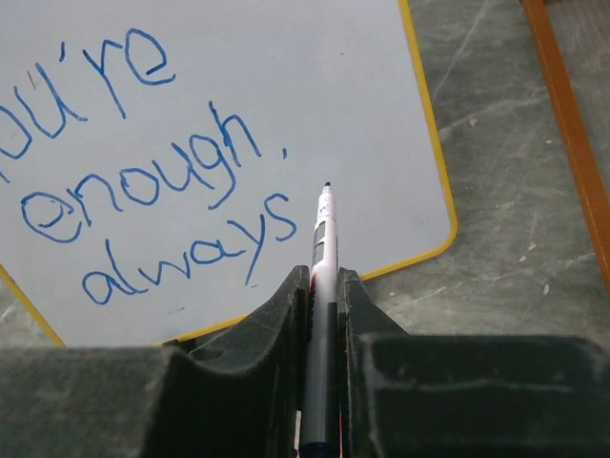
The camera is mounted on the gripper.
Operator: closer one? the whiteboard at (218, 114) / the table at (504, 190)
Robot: the whiteboard
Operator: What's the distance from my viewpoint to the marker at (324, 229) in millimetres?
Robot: 171 millimetres
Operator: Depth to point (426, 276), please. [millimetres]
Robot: 359 millimetres
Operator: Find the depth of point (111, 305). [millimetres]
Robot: 354 millimetres
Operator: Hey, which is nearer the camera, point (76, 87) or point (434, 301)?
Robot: point (76, 87)
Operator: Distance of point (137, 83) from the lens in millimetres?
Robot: 283 millimetres
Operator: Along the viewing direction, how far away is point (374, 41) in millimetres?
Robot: 272 millimetres
